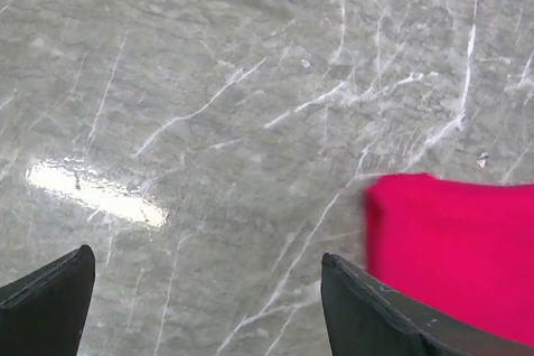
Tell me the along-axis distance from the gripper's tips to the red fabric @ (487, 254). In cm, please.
11.8
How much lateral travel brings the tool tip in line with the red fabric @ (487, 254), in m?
right by 0.219
